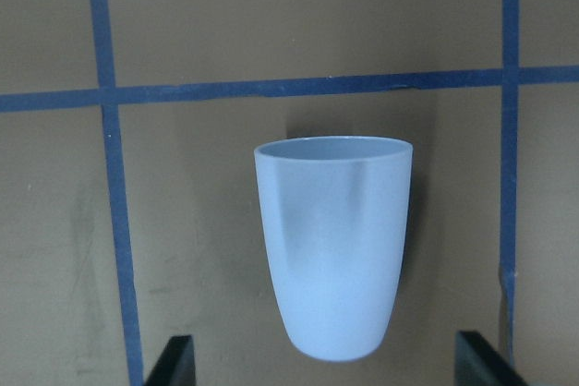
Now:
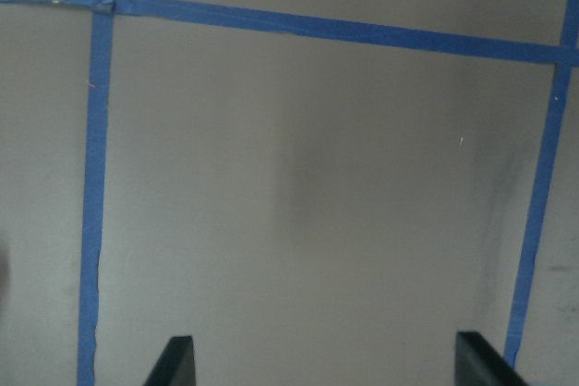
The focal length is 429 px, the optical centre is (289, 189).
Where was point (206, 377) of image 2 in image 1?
out of view
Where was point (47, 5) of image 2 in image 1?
out of view
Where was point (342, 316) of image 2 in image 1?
out of view
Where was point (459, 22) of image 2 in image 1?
out of view
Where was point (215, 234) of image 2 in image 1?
out of view
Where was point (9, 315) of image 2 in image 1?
out of view
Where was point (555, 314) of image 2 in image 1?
[170, 333]
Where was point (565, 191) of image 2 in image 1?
[145, 219]
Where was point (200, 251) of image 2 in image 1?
out of view
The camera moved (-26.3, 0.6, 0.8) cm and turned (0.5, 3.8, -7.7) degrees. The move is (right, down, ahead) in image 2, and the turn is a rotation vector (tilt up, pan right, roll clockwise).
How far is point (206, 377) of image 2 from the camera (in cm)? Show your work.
In image 1: out of view, so can't triangulate
Depth ≈ 24.2 cm
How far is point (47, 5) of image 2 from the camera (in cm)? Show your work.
In image 1: out of view, so can't triangulate
Depth ≈ 20.8 cm
